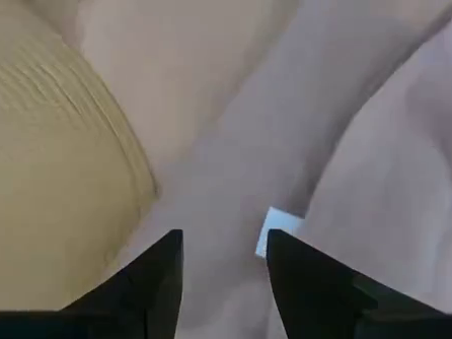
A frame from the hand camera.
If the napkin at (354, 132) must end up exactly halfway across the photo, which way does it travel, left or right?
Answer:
left
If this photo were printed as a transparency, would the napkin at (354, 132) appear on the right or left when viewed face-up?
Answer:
right
